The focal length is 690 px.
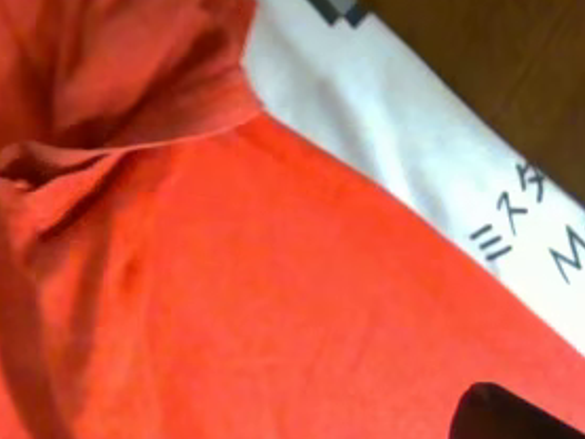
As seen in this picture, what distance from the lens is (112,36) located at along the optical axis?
0.179m

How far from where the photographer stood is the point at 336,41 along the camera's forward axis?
0.231m

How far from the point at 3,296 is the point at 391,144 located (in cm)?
13.3

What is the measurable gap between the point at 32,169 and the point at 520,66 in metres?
0.176

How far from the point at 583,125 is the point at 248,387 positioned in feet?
0.513

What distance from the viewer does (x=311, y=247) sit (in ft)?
0.693

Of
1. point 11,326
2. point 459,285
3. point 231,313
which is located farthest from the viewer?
point 459,285

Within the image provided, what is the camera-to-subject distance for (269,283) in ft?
0.675

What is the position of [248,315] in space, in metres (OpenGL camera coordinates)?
(-0.014, -0.028, -0.203)

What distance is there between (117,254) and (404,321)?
9.3 cm

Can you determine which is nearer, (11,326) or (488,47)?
(11,326)

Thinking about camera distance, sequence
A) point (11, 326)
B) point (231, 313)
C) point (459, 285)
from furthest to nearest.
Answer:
point (459, 285) → point (231, 313) → point (11, 326)

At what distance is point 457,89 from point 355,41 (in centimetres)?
4.1

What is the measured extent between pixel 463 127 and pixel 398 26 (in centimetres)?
4.1

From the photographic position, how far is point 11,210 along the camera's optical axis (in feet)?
0.553

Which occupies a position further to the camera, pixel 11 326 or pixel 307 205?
pixel 307 205

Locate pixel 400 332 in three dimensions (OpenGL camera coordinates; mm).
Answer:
(31, -34, -223)

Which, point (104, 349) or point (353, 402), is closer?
point (104, 349)

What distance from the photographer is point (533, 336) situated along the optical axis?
0.806 ft

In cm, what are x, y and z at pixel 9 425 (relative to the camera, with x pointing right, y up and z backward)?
(-7.6, -5.6, -17.9)

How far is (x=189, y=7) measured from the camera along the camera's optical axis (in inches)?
7.37

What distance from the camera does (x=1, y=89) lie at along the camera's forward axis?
17.9cm

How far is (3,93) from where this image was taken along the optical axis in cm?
17.9
